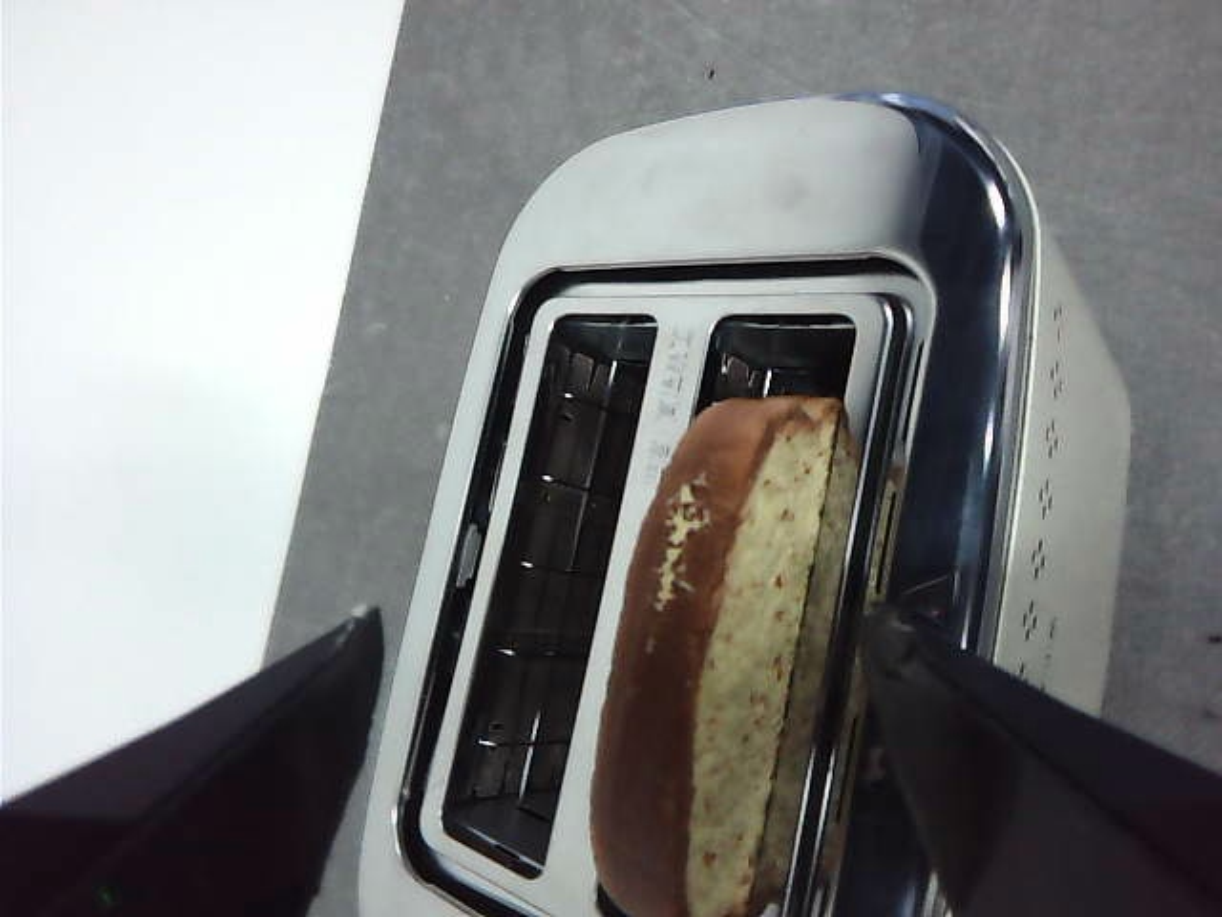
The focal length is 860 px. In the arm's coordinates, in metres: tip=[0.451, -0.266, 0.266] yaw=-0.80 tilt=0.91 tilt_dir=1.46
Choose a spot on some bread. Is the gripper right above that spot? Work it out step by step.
Bread: at (718, 574)
Spot straight below the gripper: (704, 644)
Gap right in the image ≈ 0.003 m
Gap up in the image ≈ 0.012 m
Image right, in the arm's axes = (cos(yaw), sin(yaw)) = (cos(-0.80), sin(-0.80)) = (0.697, -0.717)
Image up, in the arm's axes = (-sin(yaw), cos(yaw)) = (0.717, 0.697)
Move = gap right × image right + gap up × image up = 0.003 × (0.697, -0.717) + 0.012 × (0.717, 0.697) = (0.011, 0.006) m
Goal = tip + move = (0.451, -0.266) + (0.011, 0.006) = (0.462, -0.260) m
Length of the move = √(0.011² + 0.006²) = 0.013 m
Lined up (within 0.02 m)? 0.013 < 0.02, so yes
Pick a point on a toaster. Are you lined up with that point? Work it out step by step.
Toaster: at (846, 247)
Spot straight below the gripper: (704, 644)
Gap right in the image ≈ 0.014 m
Gap up in the image ≈ 0.089 m
Image right, in the arm's axes = (cos(yaw), sin(yaw)) = (cos(-0.80), sin(-0.80)) = (0.697, -0.717)
Image up, in the arm's axes = (-sin(yaw), cos(yaw)) = (0.717, 0.697)
Move = gap right × image right + gap up × image up = 0.014 × (0.697, -0.717) + 0.089 × (0.717, 0.697) = (0.074, 0.052) m
Goal = tip + move = (0.451, -0.266) + (0.074, 0.052) = (0.525, -0.214) m
Length of the move = √(0.074² + 0.052²) = 0.090 m
Lined up (within 0.02 m)? 0.090 ≥ 0.02, so no
